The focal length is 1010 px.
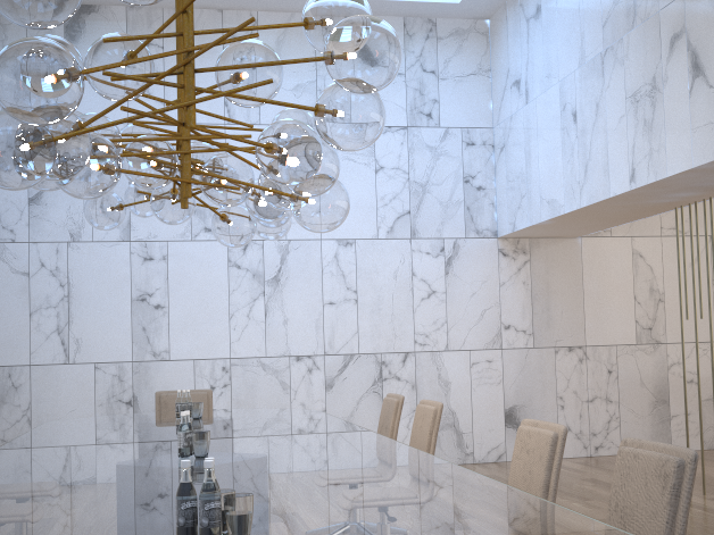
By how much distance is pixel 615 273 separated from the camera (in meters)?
11.5

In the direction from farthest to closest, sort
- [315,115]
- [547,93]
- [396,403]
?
[547,93] > [396,403] > [315,115]

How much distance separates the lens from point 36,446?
18.3 ft

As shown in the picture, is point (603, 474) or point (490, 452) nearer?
point (603, 474)

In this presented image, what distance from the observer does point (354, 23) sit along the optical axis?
357 centimetres

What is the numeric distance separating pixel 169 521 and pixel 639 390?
9.33 metres

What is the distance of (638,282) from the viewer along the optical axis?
11549 mm

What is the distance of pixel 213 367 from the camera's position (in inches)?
418

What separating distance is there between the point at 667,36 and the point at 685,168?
3.32 ft

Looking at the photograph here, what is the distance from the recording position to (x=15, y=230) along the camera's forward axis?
34.1 ft

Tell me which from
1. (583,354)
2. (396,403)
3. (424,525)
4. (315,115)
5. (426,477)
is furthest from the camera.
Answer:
(583,354)

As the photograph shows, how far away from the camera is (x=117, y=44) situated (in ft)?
13.6

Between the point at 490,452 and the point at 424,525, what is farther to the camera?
the point at 490,452

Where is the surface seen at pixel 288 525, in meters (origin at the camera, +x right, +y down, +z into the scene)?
(-0.19, 0.72, 2.81)

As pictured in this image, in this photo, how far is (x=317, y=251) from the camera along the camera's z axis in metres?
10.9

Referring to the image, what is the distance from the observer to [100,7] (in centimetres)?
1073

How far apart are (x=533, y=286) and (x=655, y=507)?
843cm

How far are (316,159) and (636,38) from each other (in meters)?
4.54

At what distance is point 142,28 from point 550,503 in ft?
29.2

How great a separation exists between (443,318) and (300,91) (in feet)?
9.63

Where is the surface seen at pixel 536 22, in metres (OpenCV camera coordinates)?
(1.78, -2.44, 10.02)

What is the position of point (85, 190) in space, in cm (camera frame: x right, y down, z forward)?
(-110, -31, 413)

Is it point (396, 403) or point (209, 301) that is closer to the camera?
point (396, 403)
